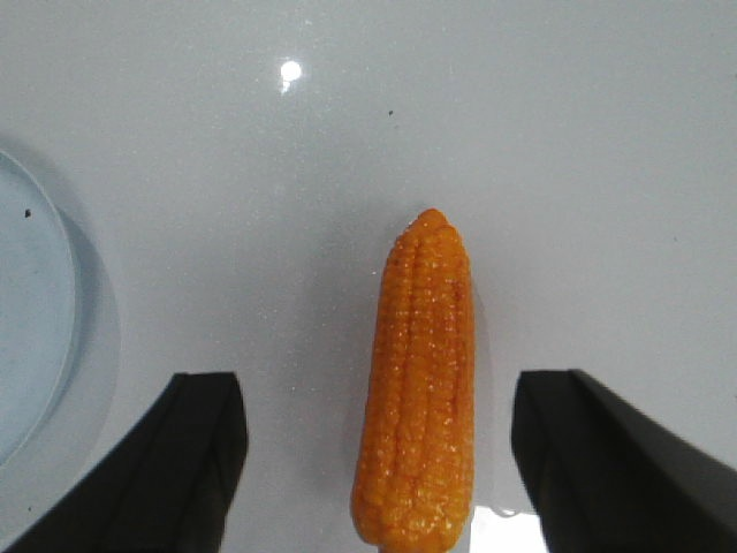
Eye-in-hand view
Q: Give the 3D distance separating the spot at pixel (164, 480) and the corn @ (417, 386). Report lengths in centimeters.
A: 14.3
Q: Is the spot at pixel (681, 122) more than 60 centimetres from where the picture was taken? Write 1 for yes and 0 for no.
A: 0
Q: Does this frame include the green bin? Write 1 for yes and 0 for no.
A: 0
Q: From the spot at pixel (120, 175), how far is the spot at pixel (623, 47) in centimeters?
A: 25.5
